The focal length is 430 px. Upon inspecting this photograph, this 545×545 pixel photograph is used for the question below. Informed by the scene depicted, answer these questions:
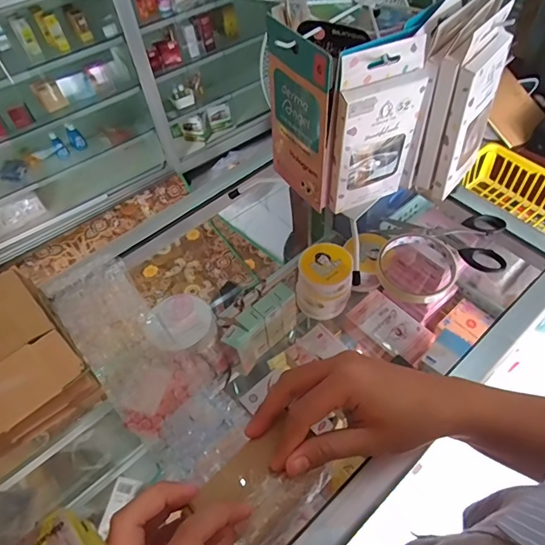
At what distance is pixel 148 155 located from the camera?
205.3 cm

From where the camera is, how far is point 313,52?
30.6 cm

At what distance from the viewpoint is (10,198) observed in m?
1.721

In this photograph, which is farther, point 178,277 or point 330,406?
point 178,277

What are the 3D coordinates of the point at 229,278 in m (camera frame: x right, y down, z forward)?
(-0.169, 0.028, 1.740)

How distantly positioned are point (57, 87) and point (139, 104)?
405 mm

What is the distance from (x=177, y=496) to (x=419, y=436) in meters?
0.169

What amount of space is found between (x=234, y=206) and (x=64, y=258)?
0.705 metres

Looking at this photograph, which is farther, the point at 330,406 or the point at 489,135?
the point at 489,135

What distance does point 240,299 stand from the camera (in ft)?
2.357

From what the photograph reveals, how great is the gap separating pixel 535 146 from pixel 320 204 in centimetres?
76.9

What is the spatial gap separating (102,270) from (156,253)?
1435 millimetres

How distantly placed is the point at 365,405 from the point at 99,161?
209.8cm

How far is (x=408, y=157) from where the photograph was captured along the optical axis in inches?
15.23

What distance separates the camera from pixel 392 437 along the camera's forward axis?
0.291m

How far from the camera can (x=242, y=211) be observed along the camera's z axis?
1.928m

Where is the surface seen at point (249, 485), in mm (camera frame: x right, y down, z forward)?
(-16, 150, 300)

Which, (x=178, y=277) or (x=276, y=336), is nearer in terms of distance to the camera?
(x=276, y=336)

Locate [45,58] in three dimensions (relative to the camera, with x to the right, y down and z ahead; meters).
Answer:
(-0.750, -0.709, 1.520)

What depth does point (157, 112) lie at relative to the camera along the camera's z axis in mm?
1763

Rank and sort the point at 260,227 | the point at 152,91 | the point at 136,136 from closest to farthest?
the point at 152,91, the point at 260,227, the point at 136,136

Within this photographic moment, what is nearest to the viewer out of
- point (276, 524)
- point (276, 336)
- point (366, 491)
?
point (276, 524)

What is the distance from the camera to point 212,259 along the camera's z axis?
1.798 metres
